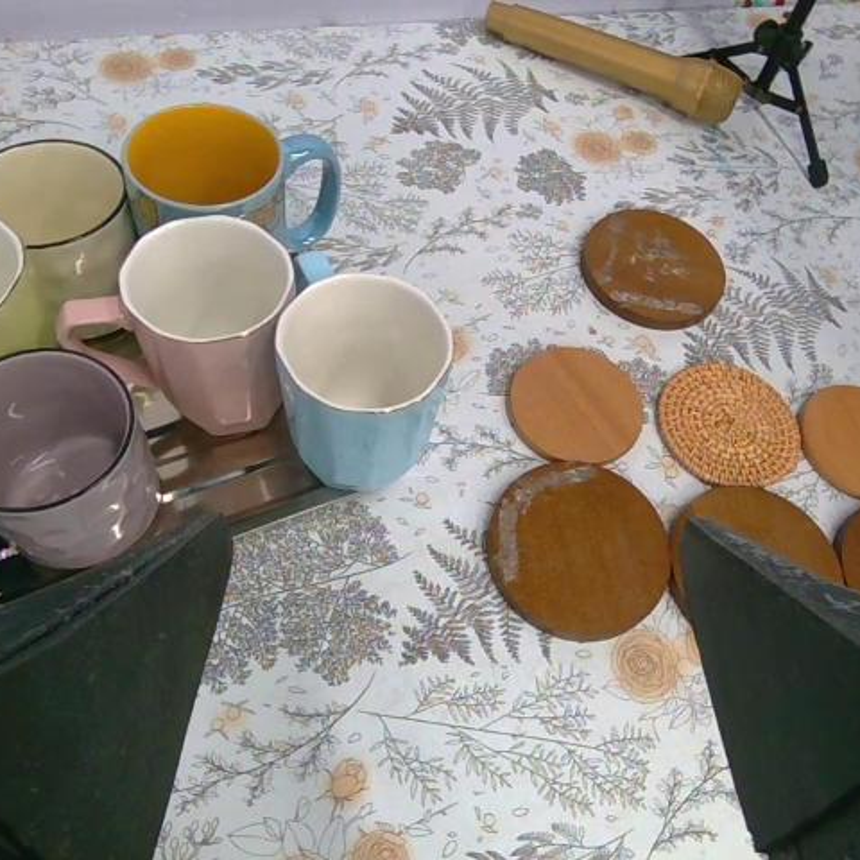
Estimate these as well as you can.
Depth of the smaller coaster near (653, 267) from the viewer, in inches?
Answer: 22.4 in
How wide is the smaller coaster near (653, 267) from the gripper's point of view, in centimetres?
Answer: 10.8 cm
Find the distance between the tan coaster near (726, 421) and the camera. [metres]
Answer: 0.517 m
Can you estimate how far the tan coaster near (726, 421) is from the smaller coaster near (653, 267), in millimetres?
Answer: 132 mm
